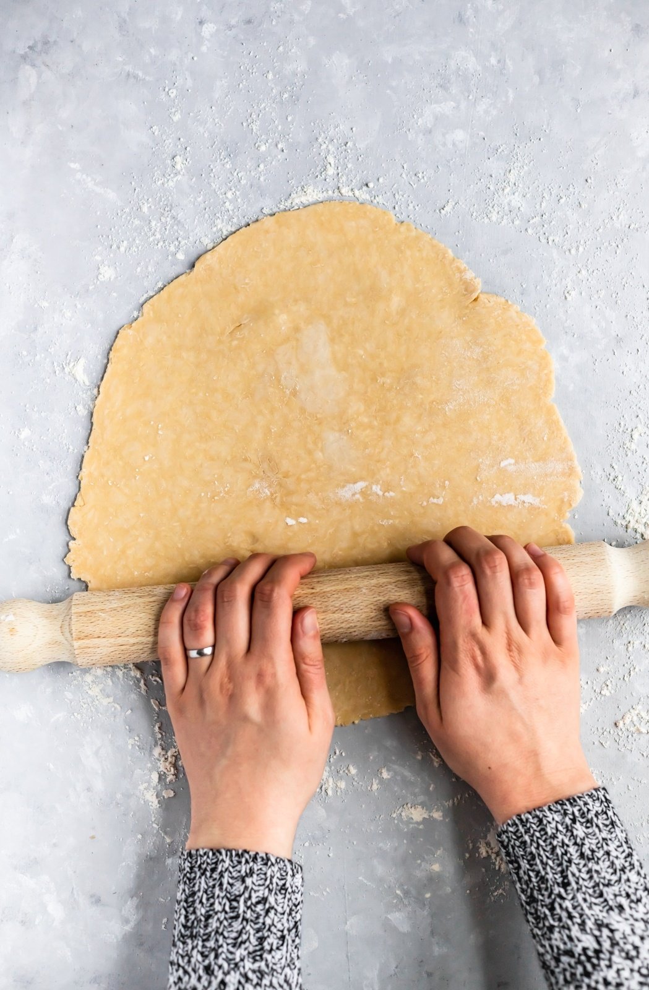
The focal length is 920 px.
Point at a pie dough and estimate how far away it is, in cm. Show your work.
Position in the image: (320, 420)
Opposite edges: (82, 468), (549, 376)
Size in the image = sqrt((549 - 82)^2 + (468 - 376)^2) = 476 px
Real size: about 29.0 cm
Depth = focal length * real size / size in the image = 920 * 29.0 / 476 = 56.1 cm
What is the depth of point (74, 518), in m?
0.565
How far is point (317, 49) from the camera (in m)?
0.584
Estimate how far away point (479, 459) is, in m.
0.559
